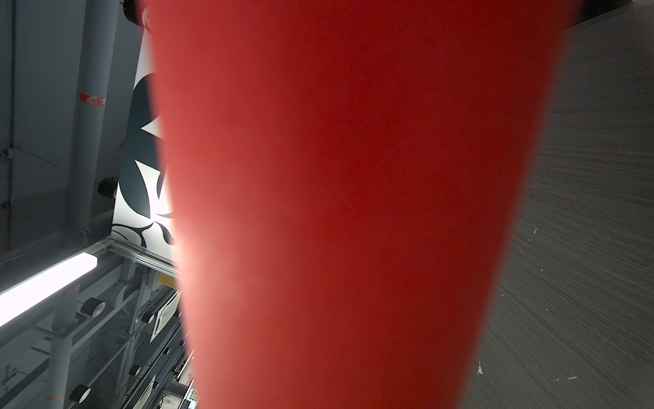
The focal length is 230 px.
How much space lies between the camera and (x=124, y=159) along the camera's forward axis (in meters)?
0.682

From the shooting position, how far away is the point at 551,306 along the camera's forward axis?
1.113 ft

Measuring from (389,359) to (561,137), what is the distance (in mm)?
582

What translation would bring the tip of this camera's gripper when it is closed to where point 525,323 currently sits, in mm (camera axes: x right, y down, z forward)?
(336, 124, 269)

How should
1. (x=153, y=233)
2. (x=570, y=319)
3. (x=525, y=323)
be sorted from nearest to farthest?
(x=570, y=319), (x=525, y=323), (x=153, y=233)

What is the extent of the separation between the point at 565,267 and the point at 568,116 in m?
0.269

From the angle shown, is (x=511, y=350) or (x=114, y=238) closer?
(x=511, y=350)

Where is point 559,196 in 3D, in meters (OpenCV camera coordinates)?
(0.411, -0.016, 0.383)

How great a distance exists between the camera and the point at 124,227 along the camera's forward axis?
755 millimetres

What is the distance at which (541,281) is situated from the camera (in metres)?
0.364

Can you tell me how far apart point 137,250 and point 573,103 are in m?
1.178

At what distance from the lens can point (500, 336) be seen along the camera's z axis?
0.393 m

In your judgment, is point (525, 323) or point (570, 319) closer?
point (570, 319)

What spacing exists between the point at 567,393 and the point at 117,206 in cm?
107.4

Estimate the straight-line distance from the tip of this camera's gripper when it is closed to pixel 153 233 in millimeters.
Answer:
854

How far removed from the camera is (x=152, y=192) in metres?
0.714

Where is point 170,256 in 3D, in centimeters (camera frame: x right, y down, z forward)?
(-49.5, 16.0, 78.2)

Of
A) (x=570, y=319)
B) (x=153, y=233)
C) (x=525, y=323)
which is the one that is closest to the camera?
(x=570, y=319)

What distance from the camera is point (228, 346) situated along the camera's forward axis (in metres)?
0.064

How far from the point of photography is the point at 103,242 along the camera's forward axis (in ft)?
2.429

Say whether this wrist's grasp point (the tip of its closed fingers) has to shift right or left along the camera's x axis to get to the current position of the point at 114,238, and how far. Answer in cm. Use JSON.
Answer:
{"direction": "left", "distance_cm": 67.6}

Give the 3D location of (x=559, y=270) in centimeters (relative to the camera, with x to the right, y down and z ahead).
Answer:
(37.3, 9.1, 34.8)

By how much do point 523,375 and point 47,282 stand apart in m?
1.008

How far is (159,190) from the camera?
0.712 m
